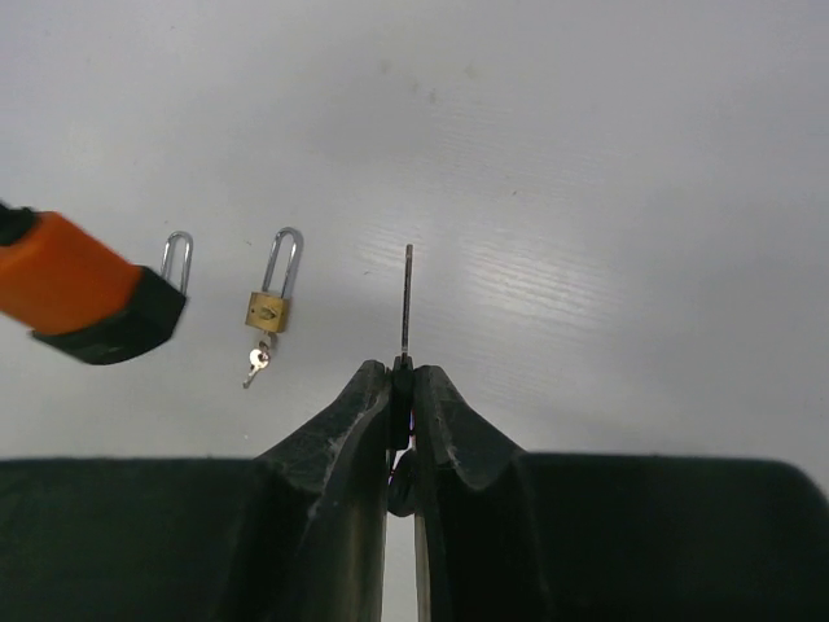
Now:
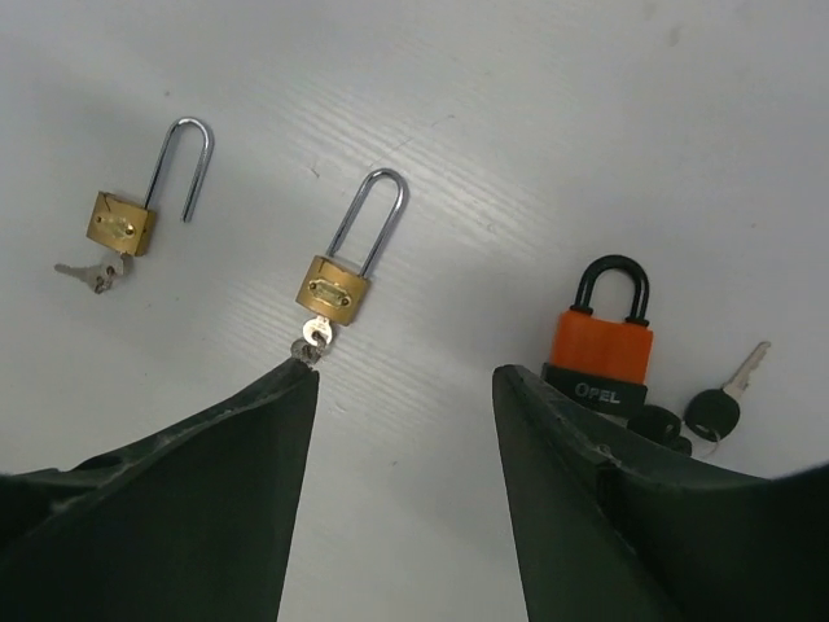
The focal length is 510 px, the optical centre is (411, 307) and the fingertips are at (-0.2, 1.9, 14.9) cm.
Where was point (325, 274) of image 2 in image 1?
[258, 301]
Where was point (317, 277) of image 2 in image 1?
[253, 304]
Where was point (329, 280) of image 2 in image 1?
[260, 304]
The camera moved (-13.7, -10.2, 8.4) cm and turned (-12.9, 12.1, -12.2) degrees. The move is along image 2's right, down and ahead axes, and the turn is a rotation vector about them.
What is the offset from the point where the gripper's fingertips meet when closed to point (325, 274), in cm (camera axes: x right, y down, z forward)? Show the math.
Same point in image 1: (258, 301)
Lens distortion: small
Corrected for the turn = (258, 301) rotated by (12.9, -12.1, 12.2) degrees = (141, 128)
Shift in x = 141 - 325 = -184 px
Pixels from centre = 141 - 411 = -270 px
Depth = (focal length · move right - pixels from centre · move ahead) / shift = (510 · (-13.7) - (-270) · 8.4) / (-184) = (-6987 - (-2268)) / (-184) = -4719 / (-184) = 25.6 cm
Right of the camera = (x - centre x) · depth / focal length = (325 - 411) · 25.6 / 510 = -4.3 cm
Down from the camera = (y - centre y) · depth / focal length = (274 - 307) · 25.6 / 510 = -1.7 cm
From the fingertips = (right, down, depth) - fingertips = (-4.3, -1.7, 25.6) - (-0.2, 1.9, 14.9) = (-4.1, -3.6, 10.7) cm
If I closed now, would that point be between the fingertips? no
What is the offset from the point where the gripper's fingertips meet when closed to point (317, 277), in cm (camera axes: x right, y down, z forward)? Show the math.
Same point in image 1: (253, 304)
Lens distortion: small
Corrected for the turn = (253, 304) rotated by (12.9, -12.1, 12.2) degrees = (135, 130)
Shift in x = 135 - 317 = -182 px
Pixels from centre = 135 - 411 = -276 px
Depth = (focal length · move right - pixels from centre · move ahead) / shift = (510 · (-13.7) - (-276) · 8.4) / (-182) = (-6987 - (-2318.4)) / (-182) = -4668.6 / (-182) = 25.7 cm
Right of the camera = (x - centre x) · depth / focal length = (317 - 411) · 25.7 / 510 = -4.7 cm
Down from the camera = (y - centre y) · depth / focal length = (277 - 307) · 25.7 / 510 = -1.5 cm
From the fingertips = (right, down, depth) - fingertips = (-4.7, -1.5, 25.7) - (-0.2, 1.9, 14.9) = (-4.5, -3.4, 10.8) cm
If I closed now, would that point be between the fingertips? no
